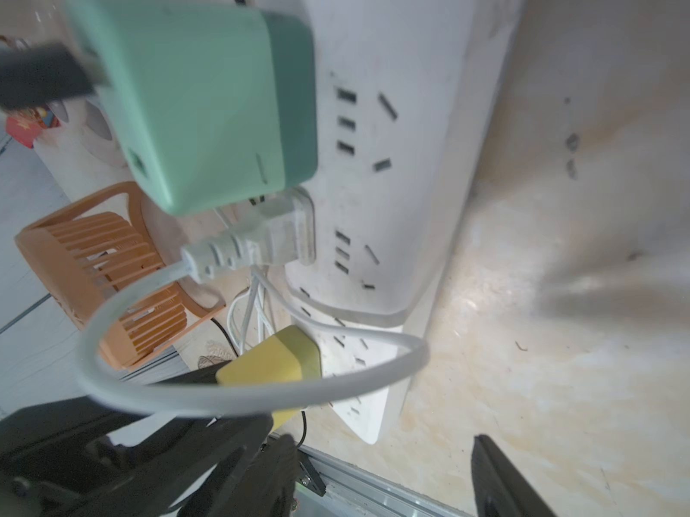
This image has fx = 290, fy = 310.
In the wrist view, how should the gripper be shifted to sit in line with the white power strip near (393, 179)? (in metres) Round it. right 0.00 m, then up 0.07 m
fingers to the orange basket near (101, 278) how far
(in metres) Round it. 0.26 m
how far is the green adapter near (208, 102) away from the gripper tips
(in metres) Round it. 0.10 m
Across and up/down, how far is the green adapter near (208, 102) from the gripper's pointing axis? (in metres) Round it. left 0.04 m, then up 0.09 m
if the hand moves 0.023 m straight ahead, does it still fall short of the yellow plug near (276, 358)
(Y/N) Y
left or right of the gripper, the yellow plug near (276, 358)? left
